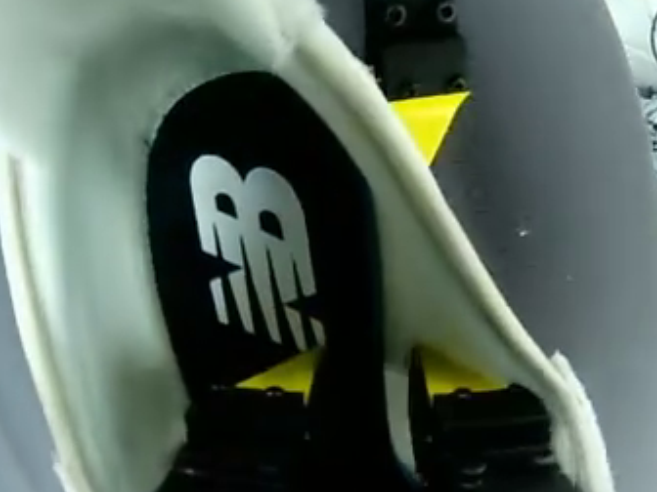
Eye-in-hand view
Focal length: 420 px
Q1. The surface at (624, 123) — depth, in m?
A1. Roughly 0.138 metres from the viewpoint.

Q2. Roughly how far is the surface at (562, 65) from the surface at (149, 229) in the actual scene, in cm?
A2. Just about 16.1 centimetres.

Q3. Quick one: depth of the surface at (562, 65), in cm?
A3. 13.5 centimetres, roughly.

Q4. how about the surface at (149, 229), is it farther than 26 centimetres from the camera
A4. nope

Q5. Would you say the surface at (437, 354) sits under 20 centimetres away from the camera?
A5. yep

